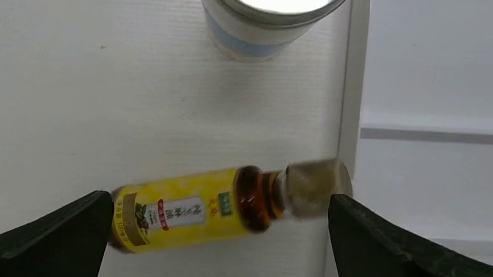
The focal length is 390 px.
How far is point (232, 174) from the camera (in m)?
0.216
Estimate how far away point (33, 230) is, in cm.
10.3
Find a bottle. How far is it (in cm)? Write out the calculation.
Location: (231, 203)
Endpoints: (223, 170), (234, 237)
Span in pixels = √((234 - 223)² + (237 - 170)²) = 68 px
Real span ≈ 3.8 cm
Distance from the camera = focal length × real span / span in pixels = 390 × 3.8 / 68 = 21.8 cm
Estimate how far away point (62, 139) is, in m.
0.270
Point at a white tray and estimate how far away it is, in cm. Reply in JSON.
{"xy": [456, 148], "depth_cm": 27.2}
